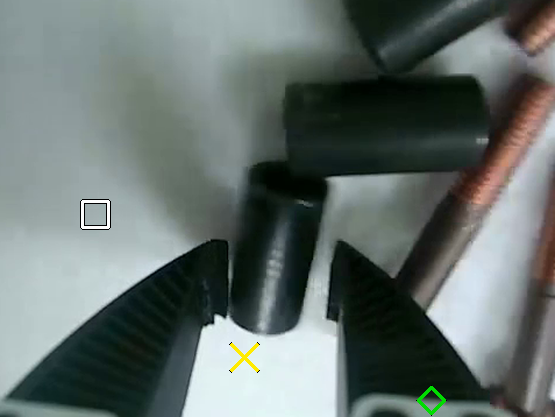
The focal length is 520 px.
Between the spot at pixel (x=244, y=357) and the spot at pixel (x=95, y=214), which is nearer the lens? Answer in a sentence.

Comparing how far the spot at pixel (x=95, y=214) and the spot at pixel (x=244, y=357) are from the camera, the nearer is the spot at pixel (x=95, y=214).

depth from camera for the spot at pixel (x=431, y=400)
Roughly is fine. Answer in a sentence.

The depth of the spot at pixel (x=431, y=400) is 9 cm.

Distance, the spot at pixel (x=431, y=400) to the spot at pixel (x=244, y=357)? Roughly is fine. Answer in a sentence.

The spot at pixel (x=431, y=400) and the spot at pixel (x=244, y=357) sit about 7 cm from each other.

